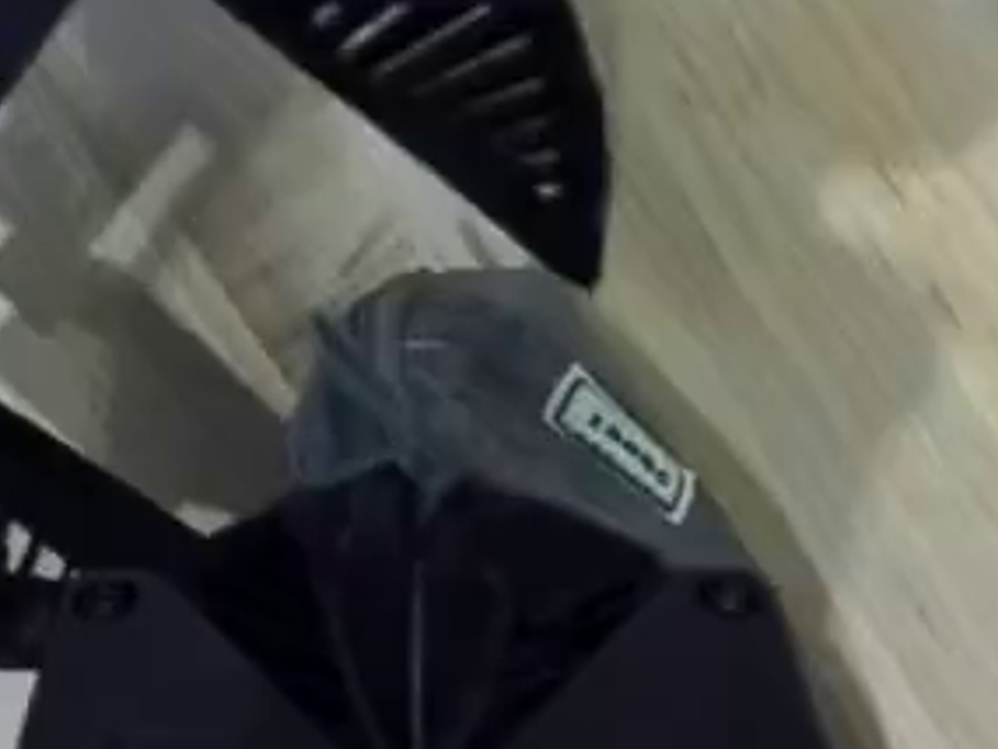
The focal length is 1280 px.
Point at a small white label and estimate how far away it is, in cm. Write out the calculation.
Pixel: (590, 421)
Opposite edges: (559, 387), (687, 511)
Apparent size = sqrt((687 - 559)^2 + (511 - 387)^2) = 178 px
Physical size: about 3.8 cm
Depth = focal length * physical size / apparent size = 1280 * 3.8 / 178 = 27.3 cm
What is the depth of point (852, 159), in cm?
29.2
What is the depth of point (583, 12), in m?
0.29
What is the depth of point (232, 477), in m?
0.33
